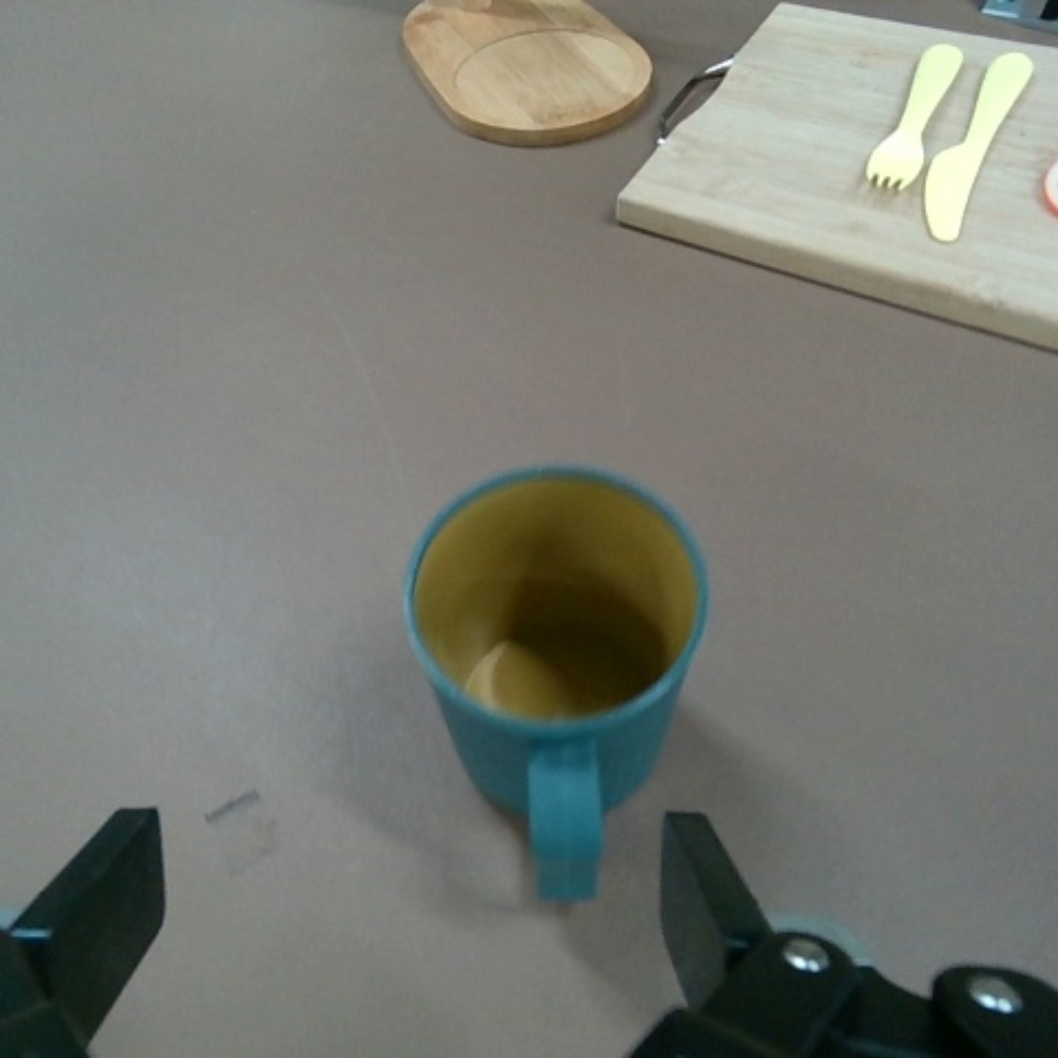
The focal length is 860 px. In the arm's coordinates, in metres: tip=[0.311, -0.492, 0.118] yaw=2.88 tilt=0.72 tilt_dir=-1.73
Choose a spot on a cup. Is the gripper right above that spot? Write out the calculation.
Cup: at (558, 583)
Spot straight below the gripper: (473, 973)
Gap right in the picture: about 0.035 m
Gap up in the picture: about 0.116 m
Picture right, in the arm's axes = (cos(yaw), sin(yaw)) = (cos(2.88), sin(2.88)) = (-0.966, 0.259)
Picture up, in the arm's axes = (-sin(yaw), cos(yaw)) = (-0.259, -0.966)
Move = gap right * picture right + gap up * picture up = 0.035 * (-0.966, 0.259) + 0.116 * (-0.259, -0.966) = (-0.064, -0.103) m
New position = tip + move = (0.311, -0.492) + (-0.064, -0.103) = (0.247, -0.595) m
Distance to move = sqrt((-0.064)^2 + (-0.103)^2) = 0.121 m
Lined up (within 0.02 m)? 0.121 >= 0.02, so no
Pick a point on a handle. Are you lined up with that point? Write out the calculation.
Handle: at (563, 814)
Spot straight below the gripper: (473, 973)
Gap right in the picture: about 0.030 m
Gap up in the picture: about 0.022 m
Picture right, in the arm's axes = (cos(yaw), sin(yaw)) = (cos(2.88), sin(2.88)) = (-0.966, 0.259)
Picture up, in the arm's axes = (-sin(yaw), cos(yaw)) = (-0.259, -0.966)
Move = gap right * picture right + gap up * picture up = 0.030 * (-0.966, 0.259) + 0.022 * (-0.259, -0.966) = (-0.035, -0.013) m
New position = tip + move = (0.311, -0.492) + (-0.035, -0.013) = (0.276, -0.505) m
Distance to move = sqrt((-0.035)^2 + (-0.013)^2) = 0.037 m
Lined up (within 0.02 m)? 0.037 >= 0.02, so no
